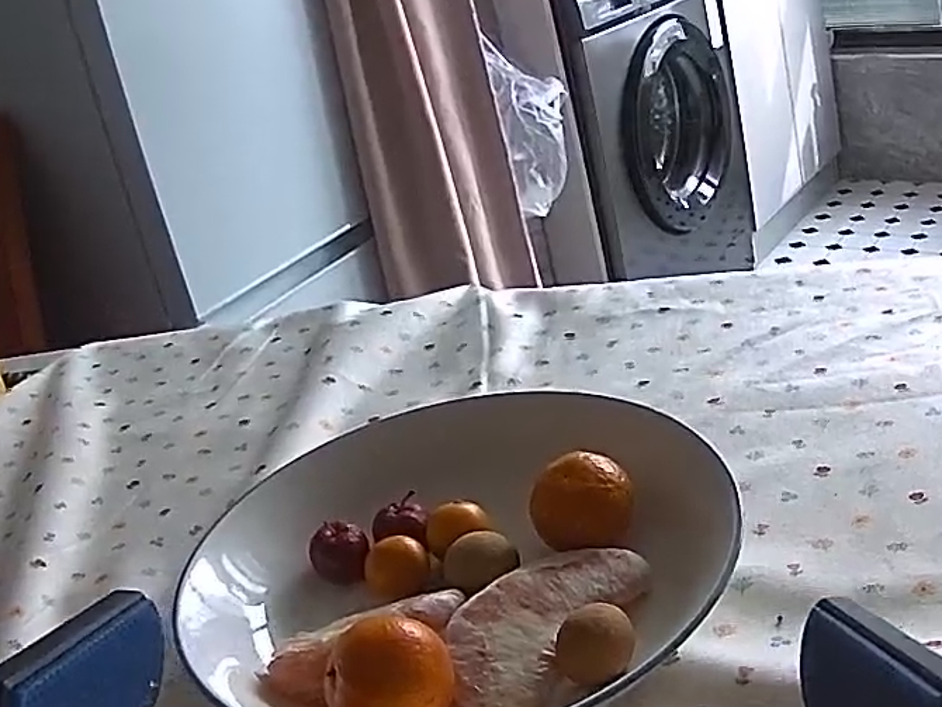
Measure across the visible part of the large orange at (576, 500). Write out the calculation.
Physical size ≈ 3.9 cm
Edges: (529, 500), (633, 500)
Size in the image = 633 − 529 = 104 px
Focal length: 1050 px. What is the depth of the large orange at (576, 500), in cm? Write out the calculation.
Depth = focal length × physical size ÷ size in the image = 1050 × 3.9 ÷ 104 = 39.4 cm
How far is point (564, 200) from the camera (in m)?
1.771
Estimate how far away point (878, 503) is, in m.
0.383
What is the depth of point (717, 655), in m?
0.332
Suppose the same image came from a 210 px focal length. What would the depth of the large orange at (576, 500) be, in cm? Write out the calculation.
Depth = focal length × physical size ÷ size in the image = 210 × 3.9 ÷ 104 = 7.9 cm
